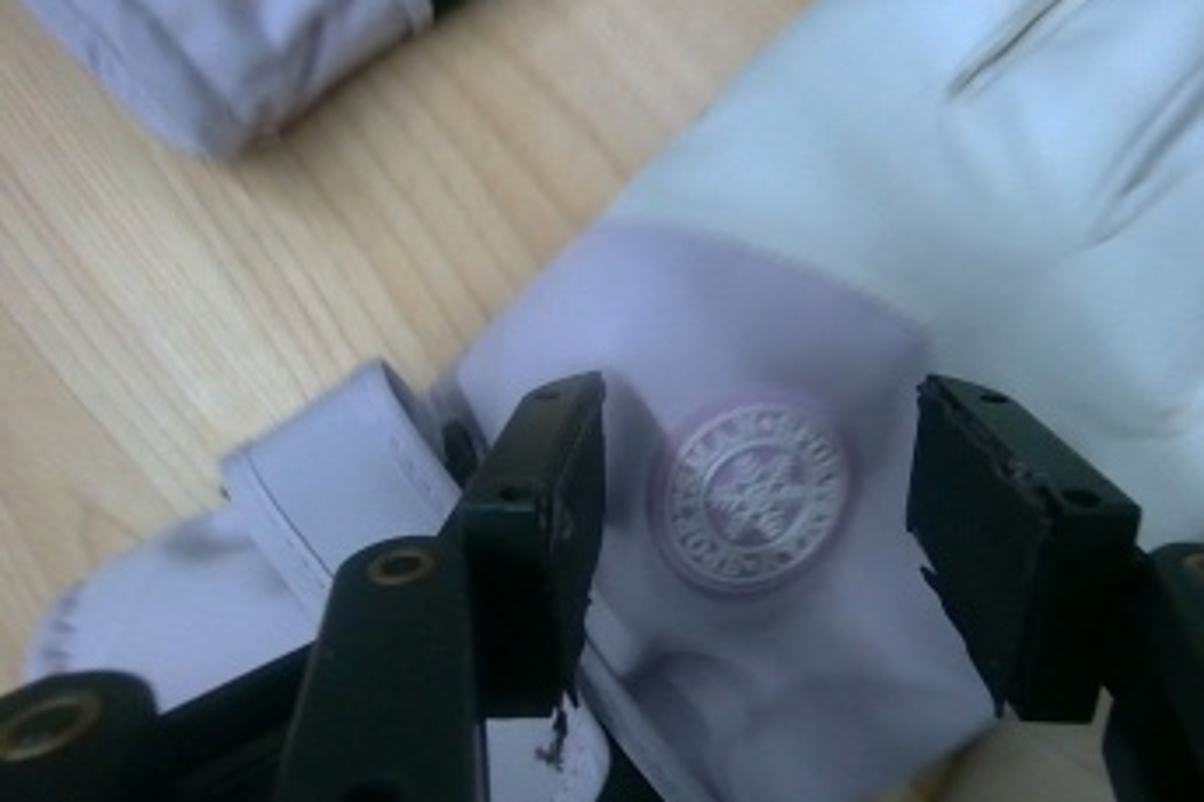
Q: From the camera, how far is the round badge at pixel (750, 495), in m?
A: 0.123 meters
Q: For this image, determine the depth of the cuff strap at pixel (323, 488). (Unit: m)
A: 0.105 meters
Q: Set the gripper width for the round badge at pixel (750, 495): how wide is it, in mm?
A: 26 millimeters
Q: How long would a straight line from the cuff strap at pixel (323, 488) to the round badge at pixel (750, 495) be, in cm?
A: 6.4 centimeters
